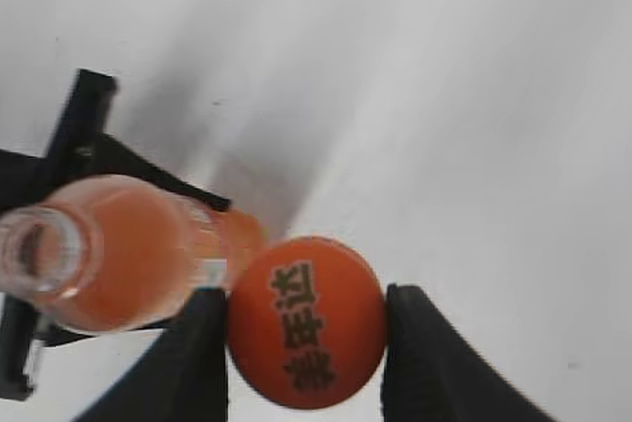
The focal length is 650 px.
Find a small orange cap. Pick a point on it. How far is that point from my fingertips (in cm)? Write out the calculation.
Where the fingertips would meet: pixel (308, 340), depth ≈ 12.1 cm
Small orange cap: pixel (307, 322), depth ≈ 11.2 cm
Ahead = object depth - fingertip depth = 11.2 - 12.1 = -0.9 cm
Right of the fingertips ≈ 0.0 cm
Down from the fingertips ≈ -0.5 cm
Total distance = √(ahead² + right² + down²) = √((-0.9)² + 0.0² + (-0.5)²) = 1.0 cm
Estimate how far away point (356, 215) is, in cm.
41.4
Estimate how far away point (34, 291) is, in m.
0.20
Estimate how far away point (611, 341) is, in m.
0.39
